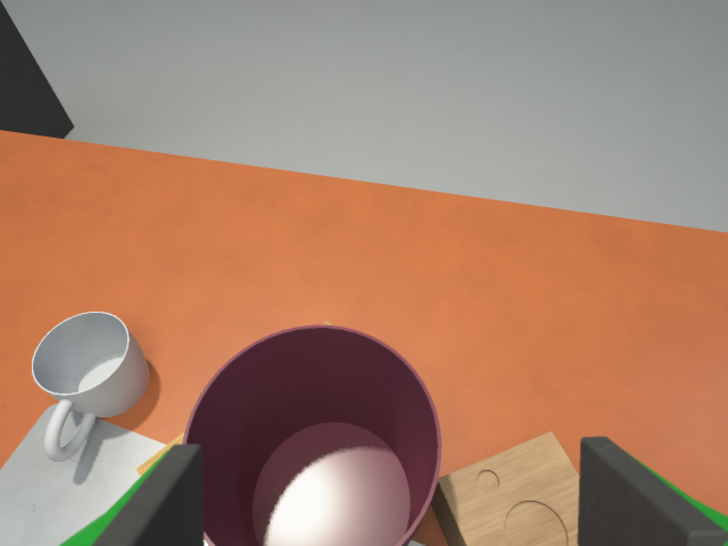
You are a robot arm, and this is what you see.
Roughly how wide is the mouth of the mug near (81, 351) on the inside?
About 7.0 cm

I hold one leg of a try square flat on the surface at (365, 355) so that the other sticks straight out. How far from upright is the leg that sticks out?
About 89 deg

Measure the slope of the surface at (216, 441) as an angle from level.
About 88 deg

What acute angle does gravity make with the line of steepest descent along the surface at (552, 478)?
About 90 deg

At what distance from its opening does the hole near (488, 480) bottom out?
About 0.3 cm

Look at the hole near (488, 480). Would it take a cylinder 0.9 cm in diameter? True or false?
True

